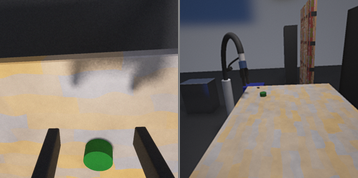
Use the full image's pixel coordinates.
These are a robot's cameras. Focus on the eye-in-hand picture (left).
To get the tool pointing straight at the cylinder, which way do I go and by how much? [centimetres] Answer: Right by 0.9 centimetres and down by 9.7 centimetres
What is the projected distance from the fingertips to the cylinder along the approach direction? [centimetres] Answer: 7.0 centimetres
